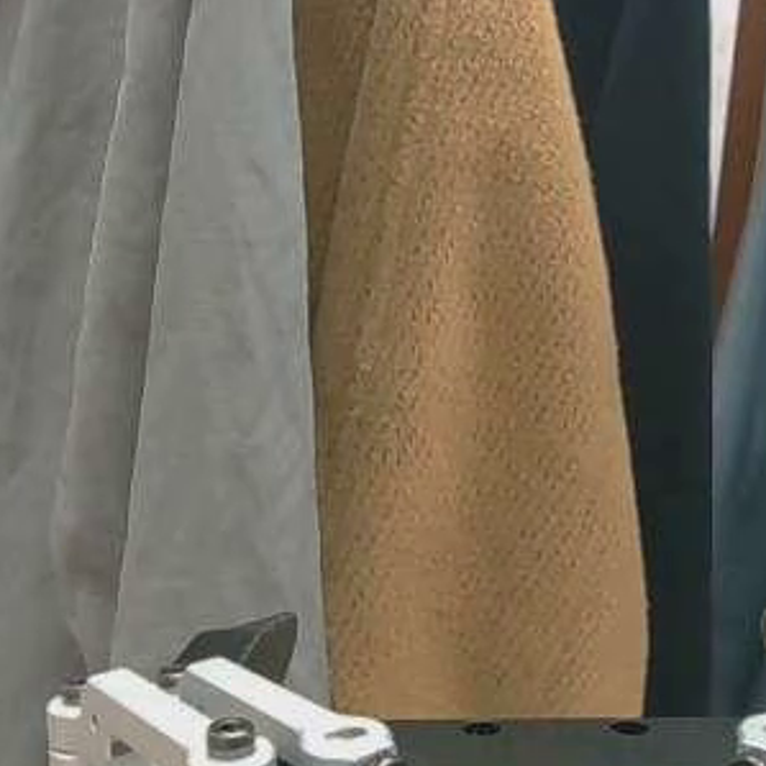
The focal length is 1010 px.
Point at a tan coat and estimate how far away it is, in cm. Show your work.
Location: (464, 285)
Edge pixels: (321, 252), (600, 240)
Apparent span = √((600 - 321)² + (252 - 240)²) = 279 px
Real span ≈ 9.8 cm
Distance = focal length × real span / apparent span = 1010 × 9.8 / 279 = 35.5 cm
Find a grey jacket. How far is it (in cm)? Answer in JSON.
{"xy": [96, 362], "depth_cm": 30.2}
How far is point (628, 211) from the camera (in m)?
0.464
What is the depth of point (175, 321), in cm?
28.9
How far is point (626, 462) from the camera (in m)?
0.378
